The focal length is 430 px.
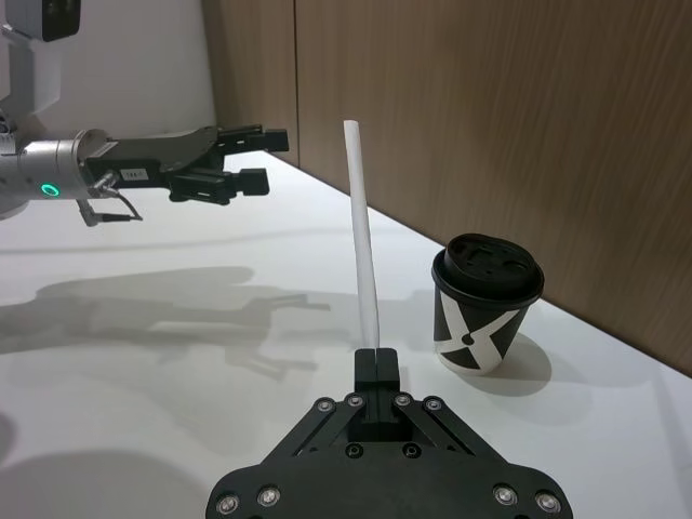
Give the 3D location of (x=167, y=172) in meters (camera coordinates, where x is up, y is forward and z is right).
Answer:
(0.063, 0.306, -0.131)

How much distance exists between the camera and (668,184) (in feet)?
1.16

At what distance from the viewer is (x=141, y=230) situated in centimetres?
59.9

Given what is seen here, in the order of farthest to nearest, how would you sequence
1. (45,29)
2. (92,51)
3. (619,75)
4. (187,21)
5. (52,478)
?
(187,21) > (92,51) > (619,75) > (52,478) > (45,29)

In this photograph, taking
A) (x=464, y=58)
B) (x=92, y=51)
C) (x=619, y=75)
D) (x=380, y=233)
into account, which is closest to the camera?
(x=619, y=75)

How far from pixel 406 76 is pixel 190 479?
490 mm

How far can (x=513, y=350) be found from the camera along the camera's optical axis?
1.351 ft

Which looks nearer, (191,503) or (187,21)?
(191,503)

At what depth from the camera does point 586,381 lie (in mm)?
381

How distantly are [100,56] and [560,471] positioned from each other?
3.319 ft

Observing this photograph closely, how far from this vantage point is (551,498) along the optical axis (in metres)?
0.10

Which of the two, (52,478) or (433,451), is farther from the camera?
(52,478)

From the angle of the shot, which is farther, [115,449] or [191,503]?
[115,449]

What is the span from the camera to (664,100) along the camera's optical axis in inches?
13.26

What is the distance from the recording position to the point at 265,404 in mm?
354

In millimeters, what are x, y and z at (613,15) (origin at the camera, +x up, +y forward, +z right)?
(200, 344, 217)

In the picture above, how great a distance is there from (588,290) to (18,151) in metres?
0.53

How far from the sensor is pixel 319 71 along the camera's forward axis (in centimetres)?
66.8

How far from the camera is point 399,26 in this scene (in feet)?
1.69

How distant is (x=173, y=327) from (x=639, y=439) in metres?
0.43

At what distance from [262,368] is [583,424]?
27.6 centimetres

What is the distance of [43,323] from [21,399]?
0.339 ft

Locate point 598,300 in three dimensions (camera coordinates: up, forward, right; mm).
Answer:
(-41, 436, 259)
